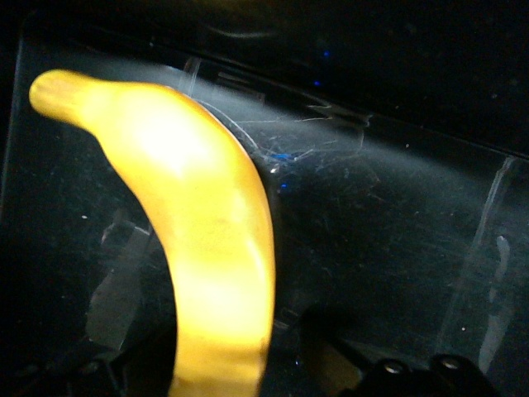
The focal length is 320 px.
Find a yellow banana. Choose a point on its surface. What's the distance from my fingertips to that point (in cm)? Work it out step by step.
Where the fingertips would meet: pixel (246, 323), depth: about 16.4 cm
Yellow banana: pixel (193, 179), depth: about 9.9 cm
Ahead = object depth - fingertip depth = 9.9 - 16.4 = -6.5 cm
Right of the fingertips: about -1.2 cm
Down from the fingertips: about -6.9 cm
Distance = sqrt(ahead^2 + right^2 + down^2) = sqrt((-6.5)^2 + (-1.2)^2 + (-6.9)^2) = 9.6 cm
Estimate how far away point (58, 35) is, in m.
0.123
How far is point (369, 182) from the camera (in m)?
0.124
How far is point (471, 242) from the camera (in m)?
0.125
